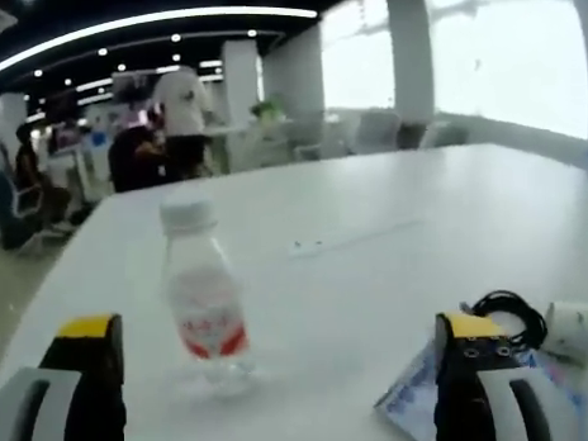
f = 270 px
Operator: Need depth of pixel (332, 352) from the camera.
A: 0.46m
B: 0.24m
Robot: B
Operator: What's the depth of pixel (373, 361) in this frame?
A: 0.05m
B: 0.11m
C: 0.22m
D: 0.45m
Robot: C
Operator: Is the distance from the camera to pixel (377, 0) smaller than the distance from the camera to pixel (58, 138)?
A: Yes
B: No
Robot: B
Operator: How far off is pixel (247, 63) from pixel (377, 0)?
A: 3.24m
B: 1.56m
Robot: A
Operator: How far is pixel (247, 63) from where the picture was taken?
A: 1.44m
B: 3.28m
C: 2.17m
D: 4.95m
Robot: D
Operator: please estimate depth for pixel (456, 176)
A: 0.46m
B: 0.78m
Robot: B
